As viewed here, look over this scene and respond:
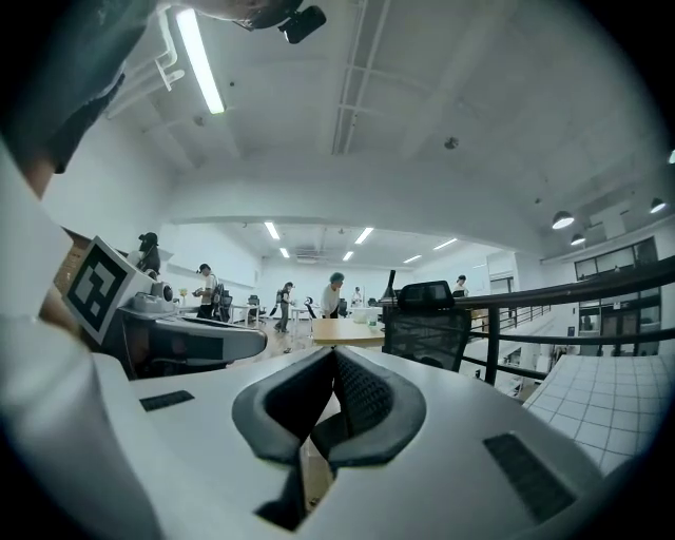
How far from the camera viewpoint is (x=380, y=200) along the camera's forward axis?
2.344 meters

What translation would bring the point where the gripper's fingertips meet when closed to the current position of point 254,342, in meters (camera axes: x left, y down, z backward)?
(0.069, 0.020, -0.030)

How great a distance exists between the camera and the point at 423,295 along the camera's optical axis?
89.0 centimetres

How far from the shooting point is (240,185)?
210.3 cm

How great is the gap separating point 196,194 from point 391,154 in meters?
3.393

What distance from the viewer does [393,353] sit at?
2.707 ft

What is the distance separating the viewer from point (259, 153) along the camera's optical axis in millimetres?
2193

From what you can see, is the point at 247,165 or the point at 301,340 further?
the point at 301,340

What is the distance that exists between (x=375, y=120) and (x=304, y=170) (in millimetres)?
1327

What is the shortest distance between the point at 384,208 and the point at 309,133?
1.641m

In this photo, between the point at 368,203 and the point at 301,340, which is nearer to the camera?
the point at 368,203

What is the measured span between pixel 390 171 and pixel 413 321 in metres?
2.522

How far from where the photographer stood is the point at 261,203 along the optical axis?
2.104 meters

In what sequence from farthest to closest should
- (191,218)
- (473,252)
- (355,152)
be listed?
1. (473,252)
2. (355,152)
3. (191,218)

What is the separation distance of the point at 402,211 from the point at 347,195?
92.2cm

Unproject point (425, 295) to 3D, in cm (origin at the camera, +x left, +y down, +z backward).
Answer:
(-55.3, 17.4, -88.0)

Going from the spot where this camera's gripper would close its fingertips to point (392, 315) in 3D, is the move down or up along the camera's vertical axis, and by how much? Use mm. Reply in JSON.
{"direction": "down", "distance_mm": 263}

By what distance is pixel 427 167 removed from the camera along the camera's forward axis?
2429mm

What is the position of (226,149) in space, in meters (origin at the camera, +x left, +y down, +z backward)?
(1.749, -1.915, -1.942)

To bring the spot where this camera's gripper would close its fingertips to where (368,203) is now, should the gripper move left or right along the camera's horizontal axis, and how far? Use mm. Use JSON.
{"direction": "right", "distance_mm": 534}

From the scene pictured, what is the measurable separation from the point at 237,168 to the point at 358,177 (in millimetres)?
1970

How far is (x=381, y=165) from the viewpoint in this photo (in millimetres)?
2381

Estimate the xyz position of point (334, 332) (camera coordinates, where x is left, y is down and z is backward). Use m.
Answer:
(-0.006, 0.518, -1.203)

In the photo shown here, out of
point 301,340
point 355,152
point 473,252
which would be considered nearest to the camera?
point 355,152

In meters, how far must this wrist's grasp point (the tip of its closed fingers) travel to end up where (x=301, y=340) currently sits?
3.866

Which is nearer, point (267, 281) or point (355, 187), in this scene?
point (355, 187)

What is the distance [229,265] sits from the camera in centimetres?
423.5
